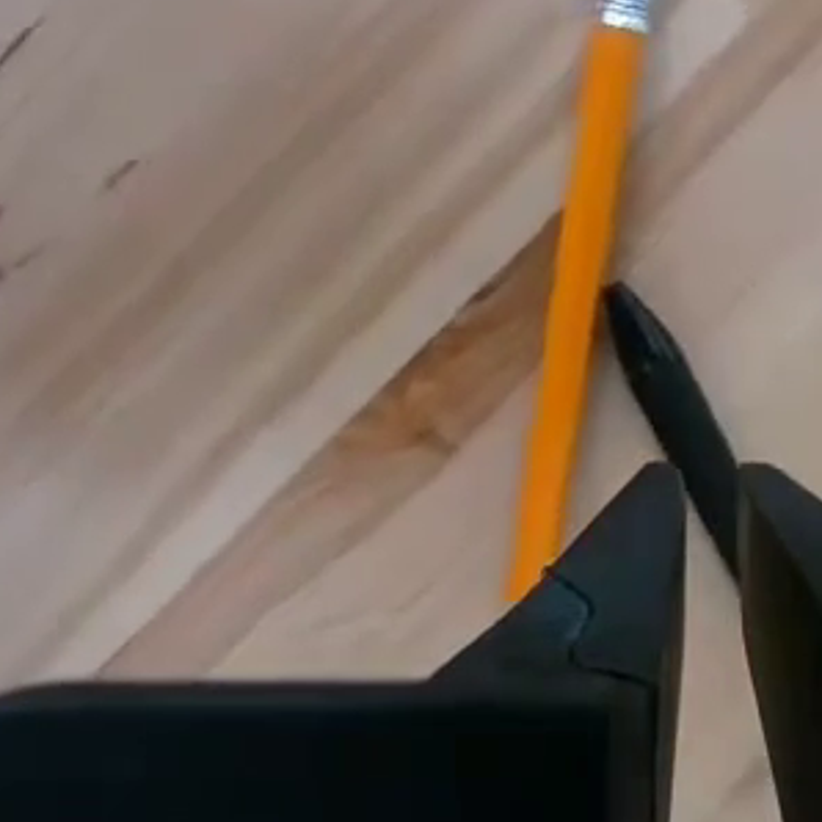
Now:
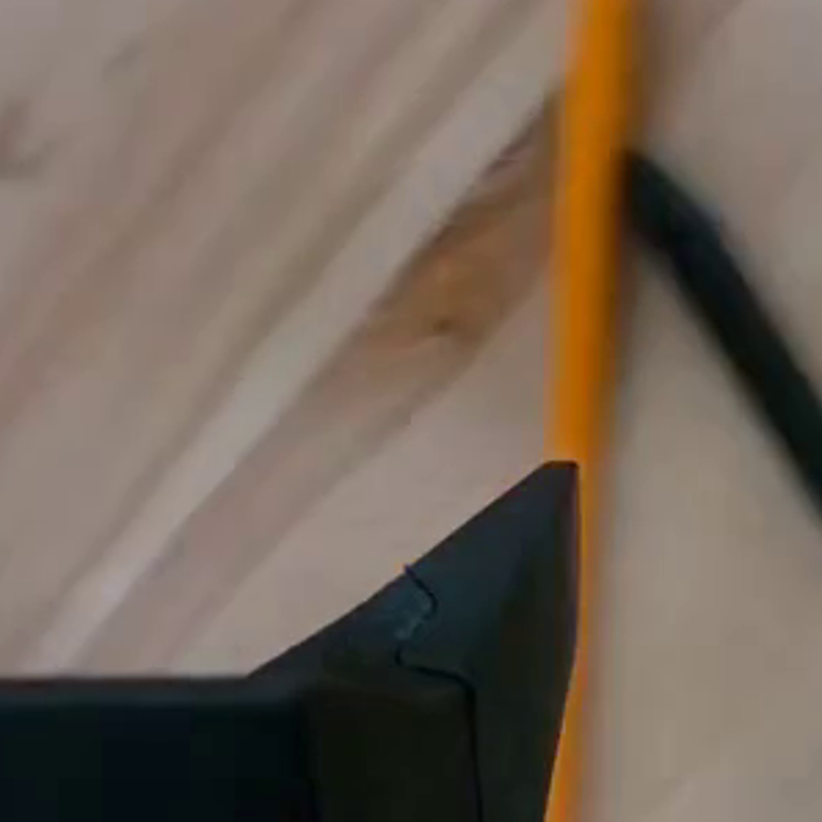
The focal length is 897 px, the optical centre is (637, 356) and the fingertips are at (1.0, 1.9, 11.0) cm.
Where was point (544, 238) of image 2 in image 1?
[532, 349]
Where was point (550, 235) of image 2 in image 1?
[540, 344]
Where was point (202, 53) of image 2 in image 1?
[206, 178]
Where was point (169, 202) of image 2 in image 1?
[155, 315]
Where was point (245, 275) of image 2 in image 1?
[229, 387]
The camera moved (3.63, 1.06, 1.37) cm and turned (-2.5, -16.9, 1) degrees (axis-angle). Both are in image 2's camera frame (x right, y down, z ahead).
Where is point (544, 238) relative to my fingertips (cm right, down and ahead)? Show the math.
Same point in image 1: (532, 349)
Lens distortion: small
Corrected for the turn = (532, 349) rotated by (2.5, 16.9, -1) degrees = (798, 309)
Parallax in x = 798 - 544 = 254 px
Pixels from centre = 798 - 637 = 161 px
Depth = (focal length * move right - pixels from centre * move ahead) / parallax = (897 * 3.63 - 161 * 1.37) / 254 = (3256.11 - 220.57) / 254 = 3035.54 / 254 = 12.0 cm
Right of the camera = (x - centre x) * depth / focal length = (544 - 637) * 12.0 / 897 = -1.2 cm
Down from the camera = (y - centre y) * depth / focal length = (238 - 356) * 12.0 / 897 = -1.6 cm
Offset = (right, down, depth) - fingertips = (-1.2, -1.6, 12.0) - (1.0, 1.9, 11.0) = (-2.2, -3.5, 1.0) cm
Between the fingers? no
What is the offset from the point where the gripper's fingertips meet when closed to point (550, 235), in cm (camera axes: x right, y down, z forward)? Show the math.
Same point in image 1: (540, 344)
Lens distortion: small
Corrected for the turn = (540, 344) rotated by (2.5, 16.9, -1) degrees = (806, 304)
Parallax in x = 806 - 550 = 256 px
Pixels from centre = 806 - 637 = 169 px
Depth = (focal length * move right - pixels from centre * move ahead) / parallax = (897 * 3.63 - 169 * 1.37) / 256 = (3256.11 - 231.53) / 256 = 3024.58 / 256 = 11.8 cm
Right of the camera = (x - centre x) * depth / focal length = (550 - 637) * 11.8 / 897 = -1.1 cm
Down from the camera = (y - centre y) * depth / focal length = (235 - 356) * 11.8 / 897 = -1.6 cm
Offset = (right, down, depth) - fingertips = (-1.1, -1.6, 11.8) - (1.0, 1.9, 11.0) = (-2.1, -3.5, 0.8) cm
Between the fingers? no
